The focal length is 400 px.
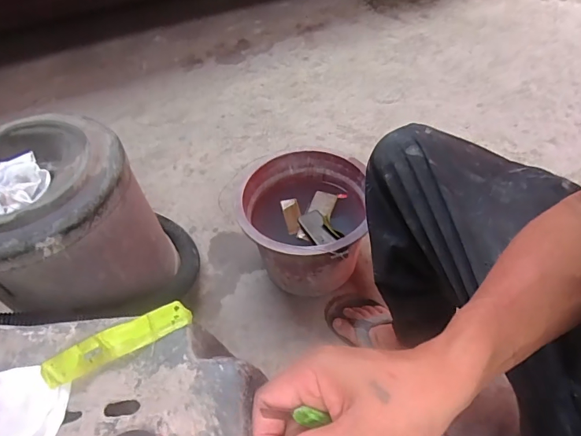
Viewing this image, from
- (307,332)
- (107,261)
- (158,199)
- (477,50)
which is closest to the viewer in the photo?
(107,261)

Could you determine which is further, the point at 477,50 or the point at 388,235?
the point at 477,50

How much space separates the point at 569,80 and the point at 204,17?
138.2cm

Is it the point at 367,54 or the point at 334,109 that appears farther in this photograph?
the point at 367,54

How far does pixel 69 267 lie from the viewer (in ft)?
1.930

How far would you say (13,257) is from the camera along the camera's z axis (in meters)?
0.532

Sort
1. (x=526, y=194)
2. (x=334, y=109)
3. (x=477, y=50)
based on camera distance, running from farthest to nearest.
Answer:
1. (x=477, y=50)
2. (x=334, y=109)
3. (x=526, y=194)

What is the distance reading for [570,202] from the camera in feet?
1.135

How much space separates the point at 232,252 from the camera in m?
0.949

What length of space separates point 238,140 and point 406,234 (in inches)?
30.83

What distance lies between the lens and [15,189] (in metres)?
0.591

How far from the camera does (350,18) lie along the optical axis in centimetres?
158.2

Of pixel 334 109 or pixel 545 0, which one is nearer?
pixel 334 109

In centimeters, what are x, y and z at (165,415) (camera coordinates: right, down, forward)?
(-11.4, 18.0, 37.2)

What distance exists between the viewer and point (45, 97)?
1422 millimetres

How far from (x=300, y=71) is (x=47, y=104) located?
0.874 metres

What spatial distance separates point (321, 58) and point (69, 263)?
3.688ft

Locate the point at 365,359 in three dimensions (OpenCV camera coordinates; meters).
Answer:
(0.045, 0.085, 0.240)

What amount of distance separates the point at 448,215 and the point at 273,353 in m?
0.489

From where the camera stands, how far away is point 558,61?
52.20 inches

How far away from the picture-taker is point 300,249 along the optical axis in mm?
682

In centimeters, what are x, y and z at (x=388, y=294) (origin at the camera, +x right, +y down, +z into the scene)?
(13.9, 10.8, 56.3)

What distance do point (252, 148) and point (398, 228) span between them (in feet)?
2.352
